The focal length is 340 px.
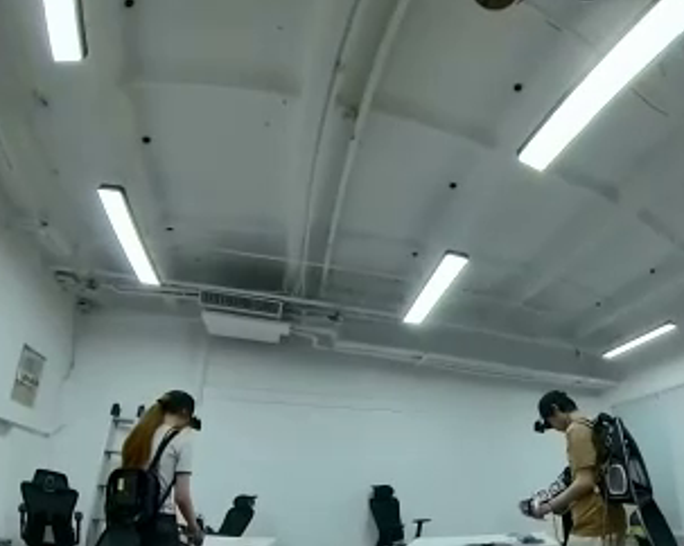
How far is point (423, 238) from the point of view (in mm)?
3601

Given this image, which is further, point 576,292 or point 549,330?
point 549,330

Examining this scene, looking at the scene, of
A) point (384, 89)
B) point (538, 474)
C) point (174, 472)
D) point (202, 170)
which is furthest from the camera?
point (538, 474)

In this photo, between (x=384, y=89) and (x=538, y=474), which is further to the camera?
(x=538, y=474)

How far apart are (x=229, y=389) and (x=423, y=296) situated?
2528 millimetres

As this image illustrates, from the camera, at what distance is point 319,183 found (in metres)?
3.137

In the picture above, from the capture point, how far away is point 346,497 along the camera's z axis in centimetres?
334.8

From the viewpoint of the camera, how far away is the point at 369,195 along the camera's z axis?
324.9 centimetres

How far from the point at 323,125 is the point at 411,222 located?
54.19 inches

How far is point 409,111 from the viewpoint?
8.291 ft

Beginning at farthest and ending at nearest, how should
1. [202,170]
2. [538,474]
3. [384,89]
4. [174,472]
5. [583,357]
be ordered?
1. [583,357]
2. [538,474]
3. [202,170]
4. [384,89]
5. [174,472]

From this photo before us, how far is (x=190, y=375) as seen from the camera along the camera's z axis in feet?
13.246

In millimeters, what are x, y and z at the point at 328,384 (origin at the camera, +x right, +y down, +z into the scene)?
(-211, 1327, 4111)

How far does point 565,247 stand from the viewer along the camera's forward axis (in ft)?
10.828

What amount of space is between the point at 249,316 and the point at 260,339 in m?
0.507

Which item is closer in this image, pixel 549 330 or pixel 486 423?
pixel 486 423

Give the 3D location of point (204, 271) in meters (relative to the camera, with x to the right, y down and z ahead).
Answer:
(-1.597, -0.057, 4.219)

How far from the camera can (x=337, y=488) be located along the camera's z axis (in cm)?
340.5

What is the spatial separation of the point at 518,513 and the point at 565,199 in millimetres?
3923

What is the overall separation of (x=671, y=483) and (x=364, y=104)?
5810 mm

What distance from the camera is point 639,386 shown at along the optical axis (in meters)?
3.698

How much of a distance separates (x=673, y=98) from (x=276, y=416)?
4865 mm

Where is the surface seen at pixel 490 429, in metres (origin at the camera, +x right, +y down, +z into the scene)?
(1.916, 2.066, 3.896)
